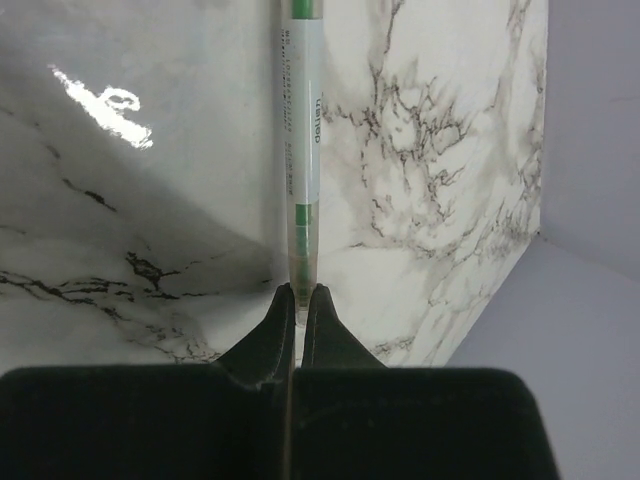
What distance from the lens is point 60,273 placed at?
92mm

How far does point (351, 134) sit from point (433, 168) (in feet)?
0.24

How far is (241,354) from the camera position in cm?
8.3

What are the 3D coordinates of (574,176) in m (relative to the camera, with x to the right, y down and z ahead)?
(0.219, -0.057, 0.339)

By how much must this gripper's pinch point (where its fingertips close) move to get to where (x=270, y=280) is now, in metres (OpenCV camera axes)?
(-0.014, -0.005, 0.000)

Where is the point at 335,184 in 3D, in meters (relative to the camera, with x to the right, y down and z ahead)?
(0.005, -0.022, 0.148)

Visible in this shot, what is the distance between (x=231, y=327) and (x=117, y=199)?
0.07 meters

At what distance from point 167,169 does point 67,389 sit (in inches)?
2.90

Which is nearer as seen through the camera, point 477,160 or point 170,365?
point 170,365

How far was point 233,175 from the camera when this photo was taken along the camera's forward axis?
4.45 inches

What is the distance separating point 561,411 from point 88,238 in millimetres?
525

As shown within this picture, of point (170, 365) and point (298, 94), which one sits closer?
point (170, 365)

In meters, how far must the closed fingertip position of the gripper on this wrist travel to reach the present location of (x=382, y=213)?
0.06

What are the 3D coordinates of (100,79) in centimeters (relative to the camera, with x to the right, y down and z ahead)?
(-4.5, -3.3, 7.8)

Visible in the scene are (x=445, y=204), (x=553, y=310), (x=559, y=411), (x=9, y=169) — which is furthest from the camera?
(x=553, y=310)

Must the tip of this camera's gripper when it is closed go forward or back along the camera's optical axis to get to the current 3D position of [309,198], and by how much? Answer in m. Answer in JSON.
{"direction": "back", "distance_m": 0.030}

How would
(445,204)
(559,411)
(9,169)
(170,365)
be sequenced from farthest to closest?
1. (559,411)
2. (445,204)
3. (9,169)
4. (170,365)

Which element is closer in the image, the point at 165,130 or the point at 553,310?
the point at 165,130

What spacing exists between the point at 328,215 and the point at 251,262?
0.121 ft

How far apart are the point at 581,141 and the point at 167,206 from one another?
30.8 centimetres

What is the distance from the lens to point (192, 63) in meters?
0.09

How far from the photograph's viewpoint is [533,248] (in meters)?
0.52

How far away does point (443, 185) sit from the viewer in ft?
0.71

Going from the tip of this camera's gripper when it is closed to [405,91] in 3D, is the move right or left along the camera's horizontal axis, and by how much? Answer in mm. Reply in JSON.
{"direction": "right", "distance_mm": 38}

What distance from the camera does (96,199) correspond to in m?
0.09

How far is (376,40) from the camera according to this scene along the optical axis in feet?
0.41

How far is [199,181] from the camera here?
0.348 ft
